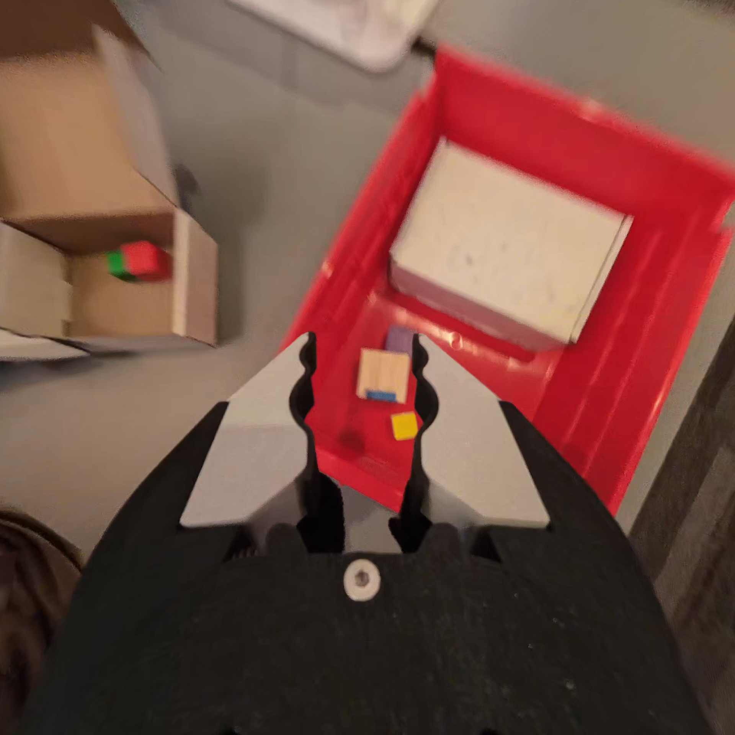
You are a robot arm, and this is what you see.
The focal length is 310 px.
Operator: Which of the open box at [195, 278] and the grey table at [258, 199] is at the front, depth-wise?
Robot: the open box
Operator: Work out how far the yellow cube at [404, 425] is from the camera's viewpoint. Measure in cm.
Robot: 26.3 cm
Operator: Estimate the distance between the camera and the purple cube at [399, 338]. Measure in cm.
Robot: 26.6 cm
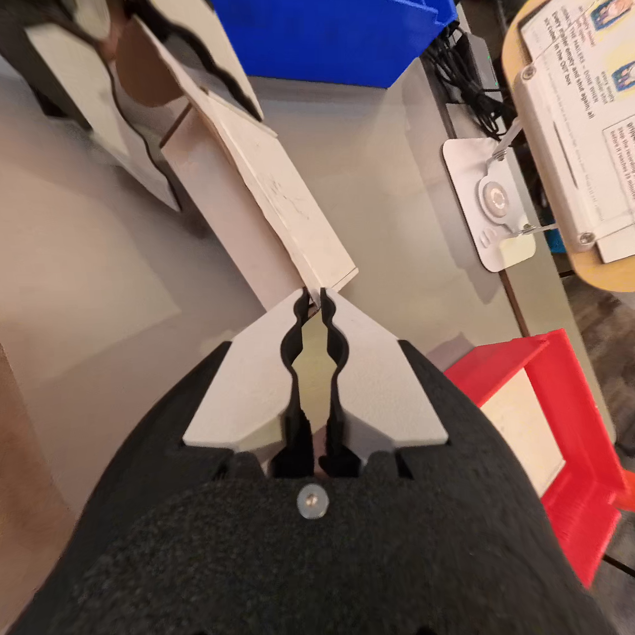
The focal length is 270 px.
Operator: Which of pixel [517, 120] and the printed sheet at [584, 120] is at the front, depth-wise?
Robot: the printed sheet at [584, 120]
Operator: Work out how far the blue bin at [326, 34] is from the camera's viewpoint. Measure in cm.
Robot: 27.7 cm
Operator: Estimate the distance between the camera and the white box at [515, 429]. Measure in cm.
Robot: 31.6 cm
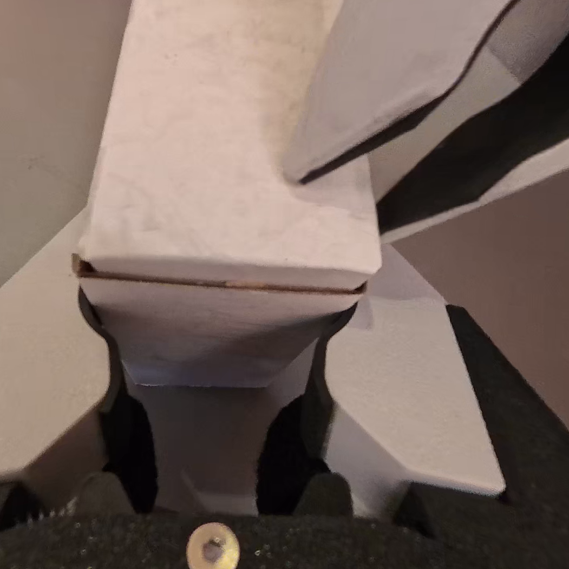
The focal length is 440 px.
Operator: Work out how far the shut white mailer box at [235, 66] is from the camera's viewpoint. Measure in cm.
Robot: 8.8 cm
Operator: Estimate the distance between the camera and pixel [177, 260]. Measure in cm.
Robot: 7.1 cm
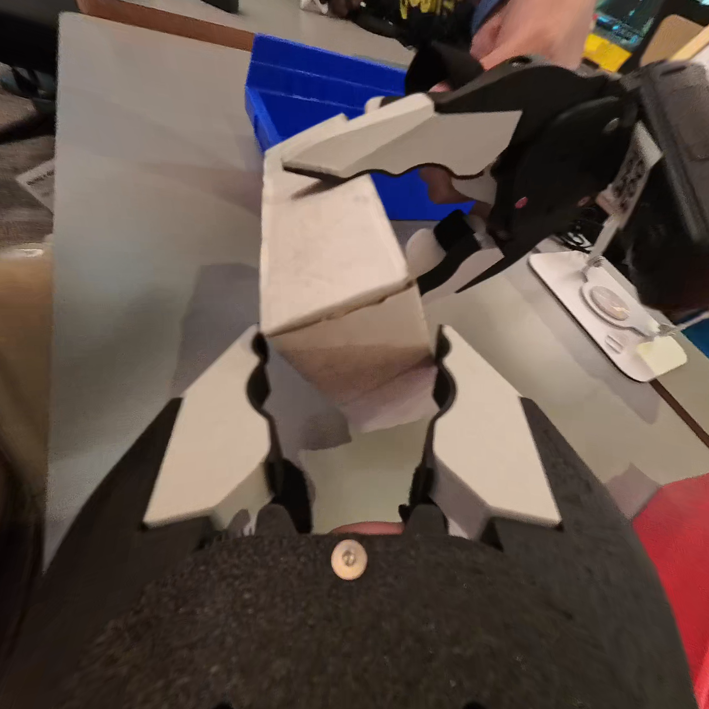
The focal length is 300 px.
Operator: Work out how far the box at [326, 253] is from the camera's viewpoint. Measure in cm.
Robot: 10.9 cm
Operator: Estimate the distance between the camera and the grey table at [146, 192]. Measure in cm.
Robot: 30.8 cm
